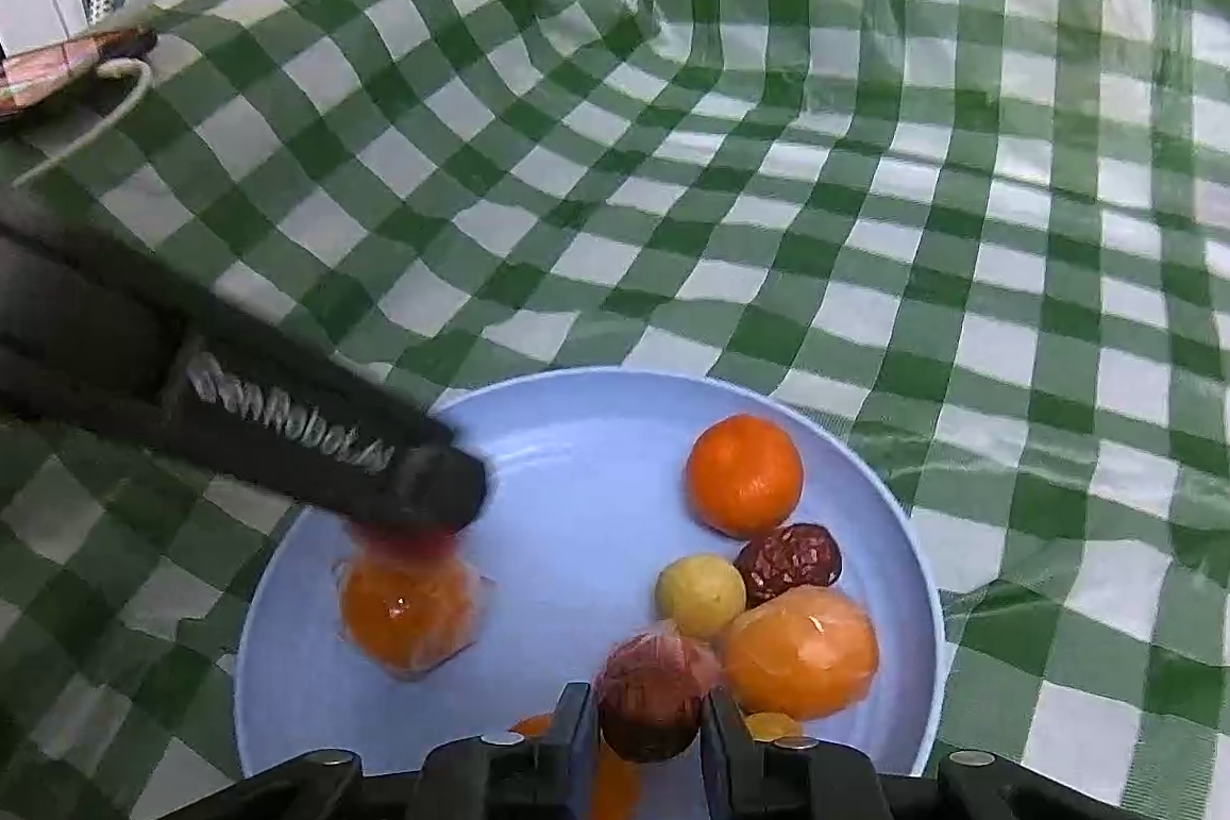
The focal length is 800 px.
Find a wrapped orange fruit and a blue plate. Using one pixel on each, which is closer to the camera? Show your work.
Wrapped orange fruit: at (406, 612), depth ≈ 20.8 cm
Blue plate: at (553, 447), depth ≈ 27.0 cm
Comparison: 20.8 < 27.0
Closer to the camera: wrapped orange fruit
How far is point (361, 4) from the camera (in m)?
0.32
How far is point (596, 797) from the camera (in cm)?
17.7
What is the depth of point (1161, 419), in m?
0.27
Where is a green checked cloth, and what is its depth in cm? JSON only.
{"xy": [1084, 234], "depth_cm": 33.9}
